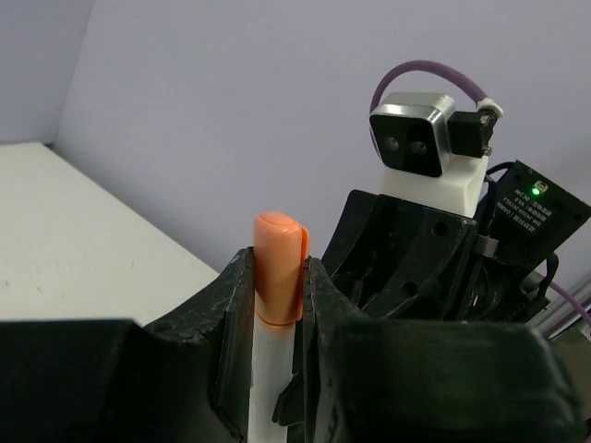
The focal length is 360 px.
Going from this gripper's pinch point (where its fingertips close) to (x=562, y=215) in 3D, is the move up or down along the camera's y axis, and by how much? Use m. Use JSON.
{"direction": "up", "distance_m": 0.022}

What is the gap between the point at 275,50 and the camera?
0.620 m

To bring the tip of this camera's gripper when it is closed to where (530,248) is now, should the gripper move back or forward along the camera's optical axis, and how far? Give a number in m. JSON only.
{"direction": "forward", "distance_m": 0.081}

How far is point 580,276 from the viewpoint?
1.885ft

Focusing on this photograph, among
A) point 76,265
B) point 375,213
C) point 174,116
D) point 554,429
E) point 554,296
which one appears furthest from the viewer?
point 174,116

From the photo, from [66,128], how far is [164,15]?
339 mm

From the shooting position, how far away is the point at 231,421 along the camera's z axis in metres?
0.092

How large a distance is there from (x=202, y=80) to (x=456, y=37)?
434 mm

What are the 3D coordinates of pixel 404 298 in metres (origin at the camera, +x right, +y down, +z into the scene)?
(0.050, 0.034, 0.165)

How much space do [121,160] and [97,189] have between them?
0.081 meters

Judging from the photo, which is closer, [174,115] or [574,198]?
[574,198]

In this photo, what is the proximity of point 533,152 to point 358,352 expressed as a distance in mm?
636

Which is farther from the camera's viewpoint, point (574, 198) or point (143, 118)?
point (143, 118)

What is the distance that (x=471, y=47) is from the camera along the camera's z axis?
0.535 m

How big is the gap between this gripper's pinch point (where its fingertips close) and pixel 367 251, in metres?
0.073

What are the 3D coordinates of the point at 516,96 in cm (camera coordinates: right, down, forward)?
(33.0, -19.2, 53.5)

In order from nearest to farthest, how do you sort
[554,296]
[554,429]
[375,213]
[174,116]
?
[554,429] < [375,213] < [554,296] < [174,116]

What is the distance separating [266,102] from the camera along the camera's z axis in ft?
2.138

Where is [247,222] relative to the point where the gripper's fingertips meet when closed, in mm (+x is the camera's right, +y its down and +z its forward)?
(-90, -21, 583)

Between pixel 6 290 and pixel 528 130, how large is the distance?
2.514 ft

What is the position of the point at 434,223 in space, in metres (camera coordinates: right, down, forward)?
(0.068, -0.001, 0.178)

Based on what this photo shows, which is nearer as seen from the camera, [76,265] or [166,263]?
[76,265]

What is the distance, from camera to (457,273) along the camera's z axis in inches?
6.84

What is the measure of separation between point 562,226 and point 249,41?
572 mm

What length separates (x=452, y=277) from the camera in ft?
0.568

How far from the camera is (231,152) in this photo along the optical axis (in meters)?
0.698

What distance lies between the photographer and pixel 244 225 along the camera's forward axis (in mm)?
737
